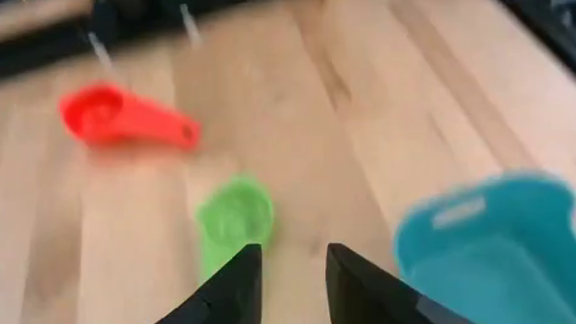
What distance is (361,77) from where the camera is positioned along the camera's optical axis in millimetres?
378

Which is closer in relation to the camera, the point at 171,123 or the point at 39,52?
the point at 171,123

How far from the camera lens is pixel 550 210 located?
0.801ft

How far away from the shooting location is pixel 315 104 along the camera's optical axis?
366 millimetres

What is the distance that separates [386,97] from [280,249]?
0.167 metres

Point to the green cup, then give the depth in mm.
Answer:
(233,215), 288 mm

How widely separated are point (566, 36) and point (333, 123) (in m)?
0.213

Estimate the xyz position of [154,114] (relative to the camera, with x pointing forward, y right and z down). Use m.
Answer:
(0.356, -0.122, -0.043)

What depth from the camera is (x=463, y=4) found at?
420 mm

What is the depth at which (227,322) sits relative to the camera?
0.062 meters

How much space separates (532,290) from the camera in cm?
24.5

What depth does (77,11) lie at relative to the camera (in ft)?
1.635

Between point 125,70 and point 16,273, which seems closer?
point 16,273

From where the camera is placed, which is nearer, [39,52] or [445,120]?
[445,120]

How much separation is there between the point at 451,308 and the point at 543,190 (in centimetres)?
8.6

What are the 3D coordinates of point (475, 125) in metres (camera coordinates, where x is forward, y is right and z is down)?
(0.328, 0.147, -0.028)

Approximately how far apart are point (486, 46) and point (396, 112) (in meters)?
0.113

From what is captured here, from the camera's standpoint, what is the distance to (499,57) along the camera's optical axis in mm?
369
